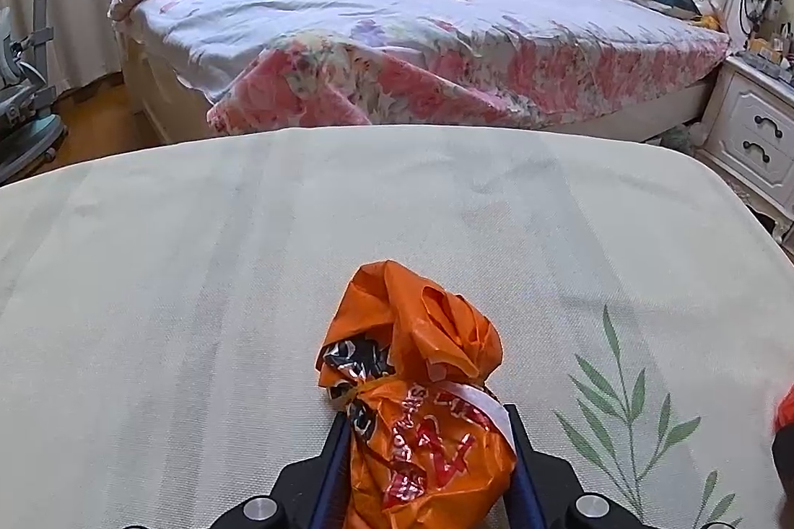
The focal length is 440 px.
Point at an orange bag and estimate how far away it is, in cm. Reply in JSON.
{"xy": [432, 462], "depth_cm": 8.7}
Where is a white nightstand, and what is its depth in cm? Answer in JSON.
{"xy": [769, 143], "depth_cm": 118.0}
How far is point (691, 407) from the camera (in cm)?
14.0
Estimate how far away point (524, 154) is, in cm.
23.7
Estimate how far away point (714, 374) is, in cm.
15.0
